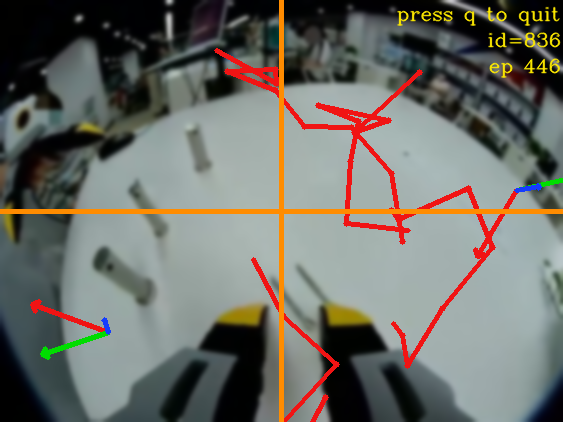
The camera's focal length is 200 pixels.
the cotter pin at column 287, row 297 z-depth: 143mm.
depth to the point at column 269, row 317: 133mm.
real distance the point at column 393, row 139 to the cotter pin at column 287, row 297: 357mm.
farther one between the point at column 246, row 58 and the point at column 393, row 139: The point at column 246, row 58.
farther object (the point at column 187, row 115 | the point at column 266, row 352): The point at column 187, row 115.
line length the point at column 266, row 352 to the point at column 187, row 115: 516mm.
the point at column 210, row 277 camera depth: 155mm.
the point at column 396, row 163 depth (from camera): 272mm.
